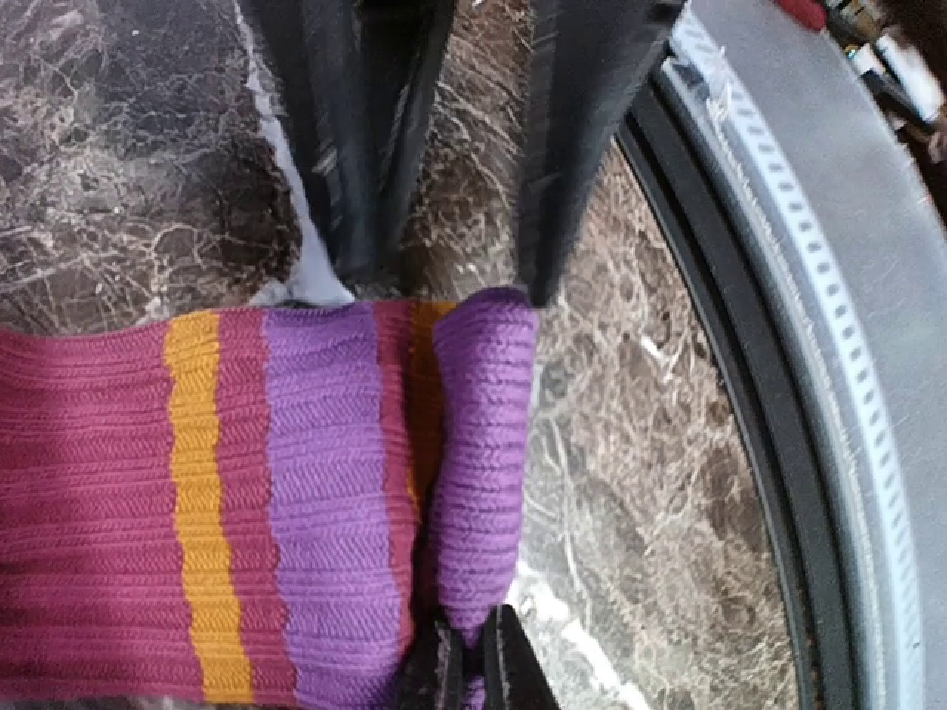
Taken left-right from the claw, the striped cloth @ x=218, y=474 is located forty-seven millimetres to the left.
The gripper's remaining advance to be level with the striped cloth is six millimetres.
